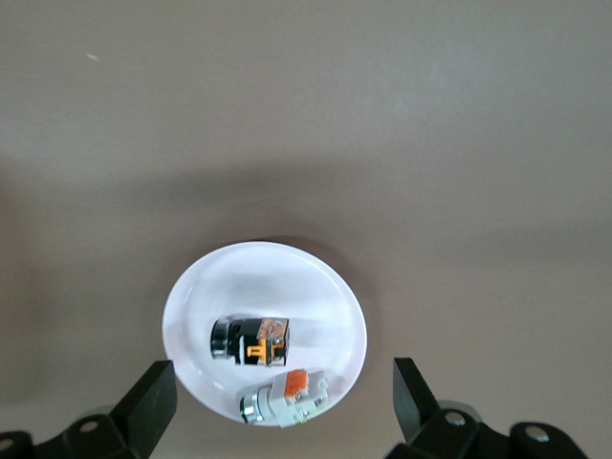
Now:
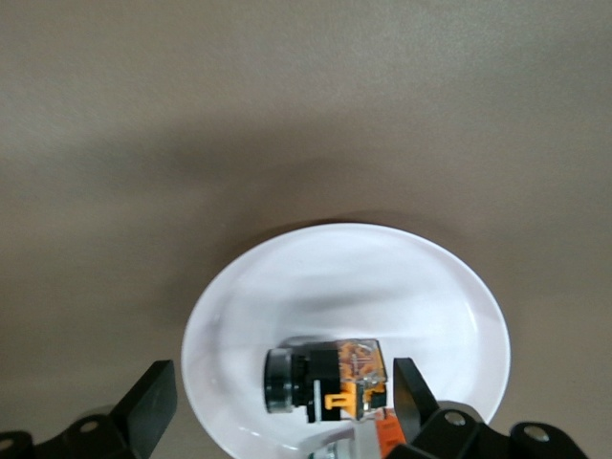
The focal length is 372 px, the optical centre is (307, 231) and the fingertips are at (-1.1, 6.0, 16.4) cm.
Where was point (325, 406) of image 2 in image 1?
[247, 354]
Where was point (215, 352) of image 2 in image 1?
[184, 319]
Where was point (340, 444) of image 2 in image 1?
[262, 390]
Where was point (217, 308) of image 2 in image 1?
[187, 290]
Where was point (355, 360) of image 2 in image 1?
[270, 328]
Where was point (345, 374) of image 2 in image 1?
[261, 334]
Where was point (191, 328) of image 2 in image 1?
[169, 301]
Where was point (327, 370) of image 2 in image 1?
[250, 331]
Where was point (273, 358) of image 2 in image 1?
[218, 324]
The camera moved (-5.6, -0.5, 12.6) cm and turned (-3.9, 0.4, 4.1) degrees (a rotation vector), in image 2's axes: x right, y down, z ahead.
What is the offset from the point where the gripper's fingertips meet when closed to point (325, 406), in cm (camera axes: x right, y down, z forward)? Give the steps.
Same point in image 1: (247, 354)
Lens distortion: small
Without the rotation = (247, 354) rotated by (3.9, -0.4, -4.1) degrees = (253, 331)
Parallax in y = 331 - 406 = -75 px
Pixels from centre = 331 - 231 = 100 px
Depth = (focal length · move down - pixels from centre · move ahead) / parallax = (372 · (-0.5) - 100 · 12.6) / (-75) = (-186 - 1260) / (-75) = -1446 / (-75) = 19.3 cm
Right of the camera = (x - centre x) · depth / focal length = (325 - 307) · 19.3 / 372 = 0.9 cm
Down from the camera = (y - centre y) · depth / focal length = (406 - 231) · 19.3 / 372 = 9.1 cm
Offset = (right, down, depth) - fingertips = (0.9, 9.1, 19.3) - (-1.1, 6.0, 16.4) = (2.0, 3.1, 2.9) cm
Between the fingers? no
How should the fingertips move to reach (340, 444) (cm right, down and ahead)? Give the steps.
Same point in image 1: (262, 390)
Lens distortion: small
Without the rotation = (262, 390) rotated by (3.9, -0.4, -4.1) degrees = (271, 364)
Parallax in y = 364 - 444 = -80 px
Pixels from centre = 364 - 231 = 133 px
Depth = (focal length · move down - pixels from centre · move ahead) / parallax = (372 · (-0.5) - 133 · 12.6) / (-80) = (-186 - 1675.8) / (-80) = -1861.8 / (-80) = 23.3 cm
Right of the camera ≈ 2.1 cm
Down from the camera ≈ 13.5 cm
Offset = (right, down, depth) - fingertips = (2.1, 13.5, 23.3) - (-1.1, 6.0, 16.4) = (3.2, 7.5, 6.9) cm
Between the fingers? no
